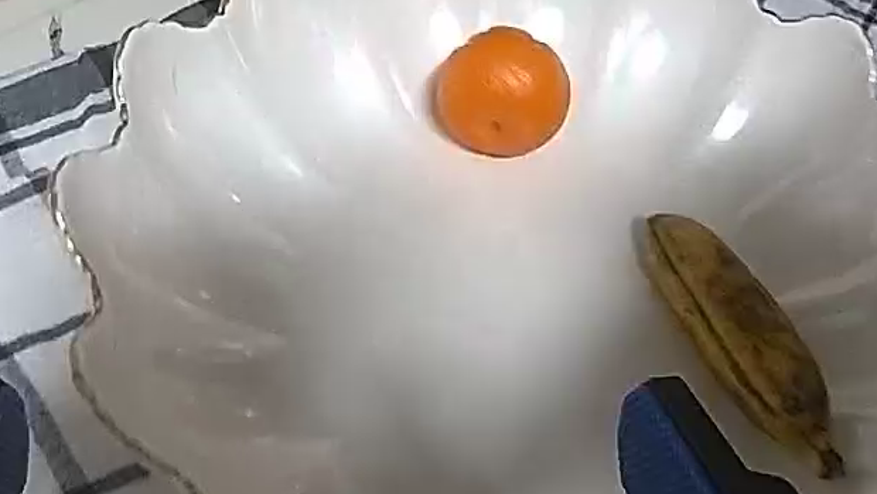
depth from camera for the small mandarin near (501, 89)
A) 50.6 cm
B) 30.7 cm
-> B) 30.7 cm
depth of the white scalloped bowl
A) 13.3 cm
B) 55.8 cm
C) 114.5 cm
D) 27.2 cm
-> D) 27.2 cm
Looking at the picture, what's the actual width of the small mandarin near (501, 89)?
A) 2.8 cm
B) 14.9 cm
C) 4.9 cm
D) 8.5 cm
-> C) 4.9 cm
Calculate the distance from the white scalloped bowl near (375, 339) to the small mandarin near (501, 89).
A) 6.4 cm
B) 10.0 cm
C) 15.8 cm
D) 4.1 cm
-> B) 10.0 cm
